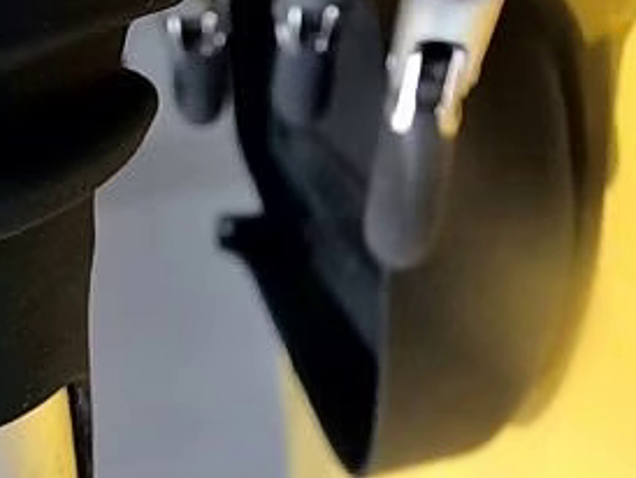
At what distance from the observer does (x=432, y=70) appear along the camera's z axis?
13.7 centimetres

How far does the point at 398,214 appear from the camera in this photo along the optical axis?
15.2 cm

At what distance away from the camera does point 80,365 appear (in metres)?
0.070

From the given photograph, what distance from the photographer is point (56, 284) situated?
63 millimetres

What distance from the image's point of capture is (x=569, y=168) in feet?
0.669

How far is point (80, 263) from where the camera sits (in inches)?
2.60
